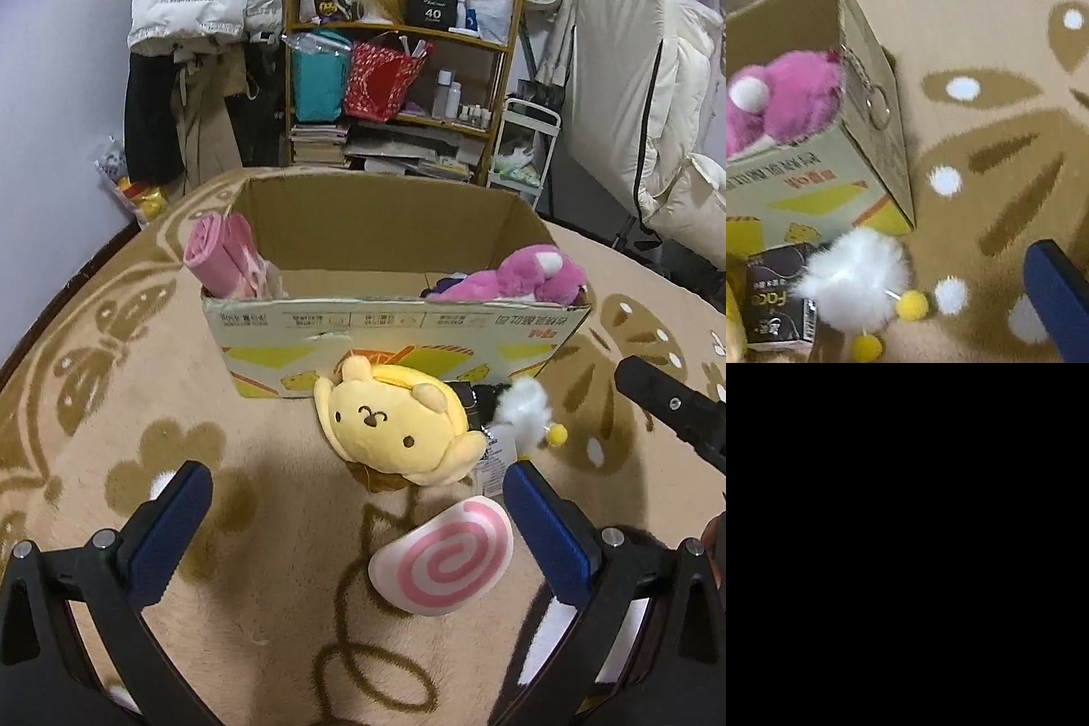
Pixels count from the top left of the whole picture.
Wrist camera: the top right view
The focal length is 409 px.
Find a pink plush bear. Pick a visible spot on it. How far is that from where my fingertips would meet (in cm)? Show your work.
Where the fingertips would meet: pixel (860, 239), depth ≈ 12.9 cm
Pink plush bear: pixel (779, 101), depth ≈ 18.2 cm
Ahead = object depth - fingertip depth = 18.2 - 12.9 = 5.3 cm
Right of the fingertips ≈ -3.6 cm
Down from the fingertips ≈ -4.8 cm
Total distance = √(ahead² + right² + down²) = √(5.3² + (-3.6)² + (-4.8)²) = 8.0 cm
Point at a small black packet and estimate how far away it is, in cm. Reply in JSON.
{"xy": [776, 299], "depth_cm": 22.6}
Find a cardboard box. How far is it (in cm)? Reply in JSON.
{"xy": [753, 196], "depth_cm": 20.7}
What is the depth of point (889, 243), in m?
0.216
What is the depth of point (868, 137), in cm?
20.2
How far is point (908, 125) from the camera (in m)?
0.305
